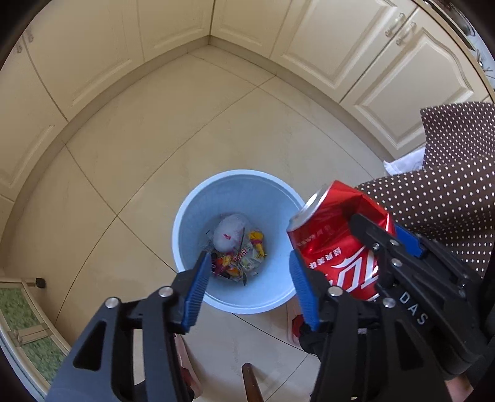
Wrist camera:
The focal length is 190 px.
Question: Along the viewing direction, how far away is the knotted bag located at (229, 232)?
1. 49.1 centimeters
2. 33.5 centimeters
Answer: 1.

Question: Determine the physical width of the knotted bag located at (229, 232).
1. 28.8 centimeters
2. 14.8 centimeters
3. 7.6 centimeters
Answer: 3.

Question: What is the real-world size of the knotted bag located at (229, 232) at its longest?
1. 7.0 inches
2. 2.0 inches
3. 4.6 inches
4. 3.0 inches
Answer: 3.

